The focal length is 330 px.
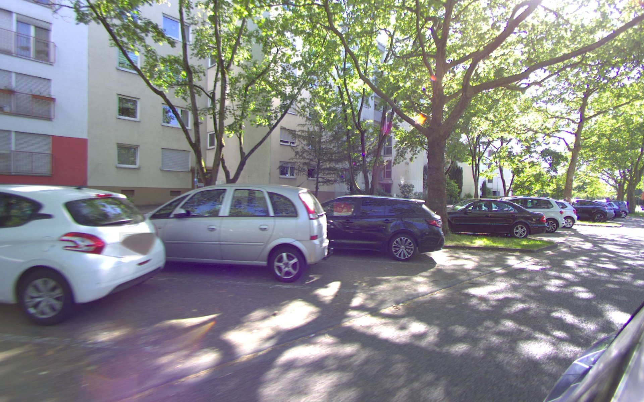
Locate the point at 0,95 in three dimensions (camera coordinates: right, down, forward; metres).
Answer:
(-14.99, -4.62, 15.72)

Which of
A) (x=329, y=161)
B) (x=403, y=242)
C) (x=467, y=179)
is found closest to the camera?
(x=403, y=242)

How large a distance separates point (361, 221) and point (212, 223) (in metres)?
3.49

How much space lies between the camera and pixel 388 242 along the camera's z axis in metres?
7.87

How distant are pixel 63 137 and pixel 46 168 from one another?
1.76 meters

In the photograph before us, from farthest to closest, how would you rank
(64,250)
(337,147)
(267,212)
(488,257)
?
1. (337,147)
2. (488,257)
3. (267,212)
4. (64,250)

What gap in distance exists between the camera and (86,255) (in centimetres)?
366

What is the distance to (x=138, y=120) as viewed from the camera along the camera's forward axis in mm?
20110

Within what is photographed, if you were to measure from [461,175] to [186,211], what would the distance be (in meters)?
47.4

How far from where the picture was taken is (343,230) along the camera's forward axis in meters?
7.98

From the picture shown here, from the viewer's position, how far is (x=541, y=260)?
8372 mm

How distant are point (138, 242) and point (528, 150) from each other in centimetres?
4406

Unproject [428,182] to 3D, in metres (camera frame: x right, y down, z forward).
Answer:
(3.62, -0.46, 10.91)

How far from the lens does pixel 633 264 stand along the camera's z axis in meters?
7.86

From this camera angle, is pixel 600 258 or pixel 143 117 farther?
pixel 143 117

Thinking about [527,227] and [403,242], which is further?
[527,227]

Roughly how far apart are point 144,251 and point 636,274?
9260 mm

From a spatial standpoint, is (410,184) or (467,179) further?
(467,179)

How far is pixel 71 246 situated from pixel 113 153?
18208 mm

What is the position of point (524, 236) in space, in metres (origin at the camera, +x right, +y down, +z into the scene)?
(7.57, 1.36, 12.17)

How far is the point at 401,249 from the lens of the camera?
765 cm

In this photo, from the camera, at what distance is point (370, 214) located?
25.7 feet

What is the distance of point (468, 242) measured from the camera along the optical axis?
9.77 metres
